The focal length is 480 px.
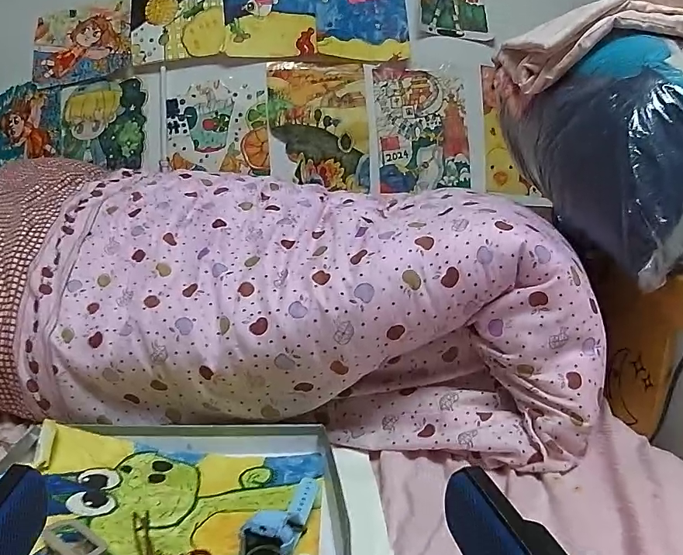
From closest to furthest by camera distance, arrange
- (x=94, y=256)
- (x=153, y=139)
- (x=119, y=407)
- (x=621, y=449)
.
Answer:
(x=621, y=449) < (x=119, y=407) < (x=94, y=256) < (x=153, y=139)

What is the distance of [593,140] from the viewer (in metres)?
0.487

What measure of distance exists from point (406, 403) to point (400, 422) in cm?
2.2

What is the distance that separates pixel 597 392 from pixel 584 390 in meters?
0.021

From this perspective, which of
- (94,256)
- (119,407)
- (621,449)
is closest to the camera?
(621,449)

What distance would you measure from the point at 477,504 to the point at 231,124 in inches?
47.33

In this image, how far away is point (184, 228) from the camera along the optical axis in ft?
1.864

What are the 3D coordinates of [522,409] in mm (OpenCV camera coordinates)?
(202, 135, 479)

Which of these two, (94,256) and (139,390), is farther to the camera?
(94,256)

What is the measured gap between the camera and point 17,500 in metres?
0.074

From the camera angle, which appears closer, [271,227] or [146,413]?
[146,413]

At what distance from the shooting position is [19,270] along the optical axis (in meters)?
0.514

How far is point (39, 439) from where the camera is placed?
0.440 meters

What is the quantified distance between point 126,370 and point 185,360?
0.073 metres

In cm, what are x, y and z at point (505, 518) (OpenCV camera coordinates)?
(3.6, 4.8, 8.6)

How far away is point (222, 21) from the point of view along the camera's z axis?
3.684 ft

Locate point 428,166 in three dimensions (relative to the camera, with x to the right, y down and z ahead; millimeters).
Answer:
(240, -299, 1251)

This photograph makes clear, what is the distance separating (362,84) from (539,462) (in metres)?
1.036

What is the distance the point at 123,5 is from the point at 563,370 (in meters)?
1.334

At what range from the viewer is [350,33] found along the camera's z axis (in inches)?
46.21

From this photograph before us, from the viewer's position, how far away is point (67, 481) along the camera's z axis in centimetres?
41.3

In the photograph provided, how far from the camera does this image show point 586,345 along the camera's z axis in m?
0.459

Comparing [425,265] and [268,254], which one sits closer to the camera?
[425,265]
